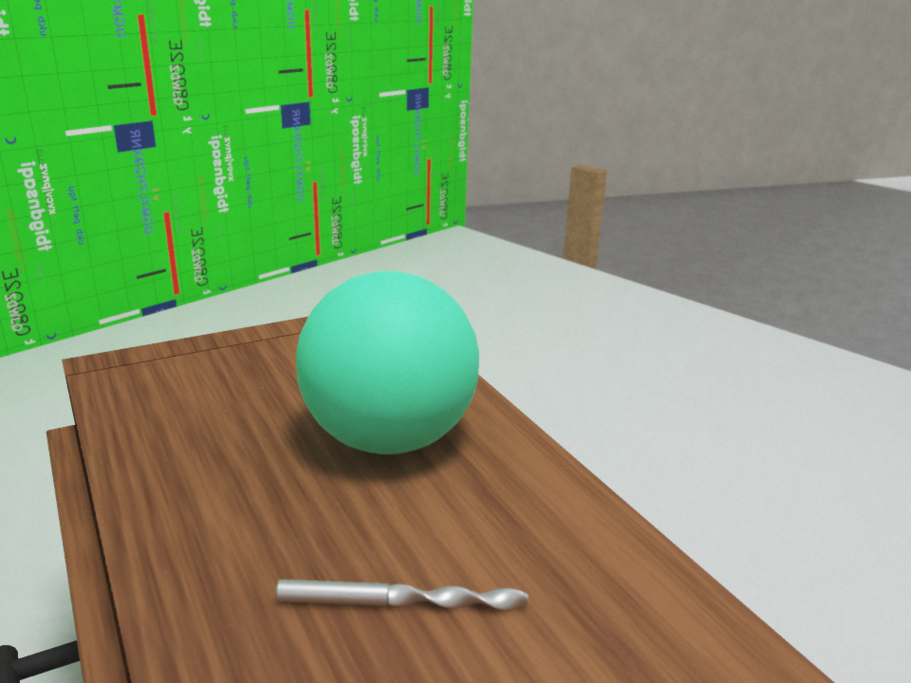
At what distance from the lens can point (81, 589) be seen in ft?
0.849

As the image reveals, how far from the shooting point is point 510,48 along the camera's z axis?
3.299m

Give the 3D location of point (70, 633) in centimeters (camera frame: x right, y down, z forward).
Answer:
(-20.6, 15.6, 43.2)

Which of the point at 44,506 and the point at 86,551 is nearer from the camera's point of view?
the point at 86,551

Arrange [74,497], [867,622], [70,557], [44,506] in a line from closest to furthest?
[70,557], [74,497], [867,622], [44,506]

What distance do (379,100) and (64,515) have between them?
0.723 m

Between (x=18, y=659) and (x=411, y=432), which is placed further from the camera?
(x=18, y=659)

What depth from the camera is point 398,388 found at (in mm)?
263

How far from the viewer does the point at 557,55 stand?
132.97 inches

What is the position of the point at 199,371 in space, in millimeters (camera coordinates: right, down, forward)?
(-112, 13, 354)

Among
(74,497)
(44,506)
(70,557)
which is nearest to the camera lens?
(70,557)

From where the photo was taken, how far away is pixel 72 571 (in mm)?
266

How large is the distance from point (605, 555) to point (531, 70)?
10.991 ft

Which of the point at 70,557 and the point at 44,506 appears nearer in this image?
the point at 70,557

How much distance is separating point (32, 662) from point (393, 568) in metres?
0.164

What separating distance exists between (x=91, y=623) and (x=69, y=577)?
2.5 centimetres

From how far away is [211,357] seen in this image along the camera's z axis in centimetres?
36.7

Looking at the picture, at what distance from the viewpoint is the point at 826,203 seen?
3.760m

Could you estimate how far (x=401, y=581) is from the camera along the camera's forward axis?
0.787 feet

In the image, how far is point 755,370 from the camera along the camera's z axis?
2.411 ft

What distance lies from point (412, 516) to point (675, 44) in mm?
3668

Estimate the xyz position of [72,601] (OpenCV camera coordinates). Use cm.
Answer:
(-12.1, 8.2, 25.5)

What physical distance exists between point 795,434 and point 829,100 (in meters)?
3.845
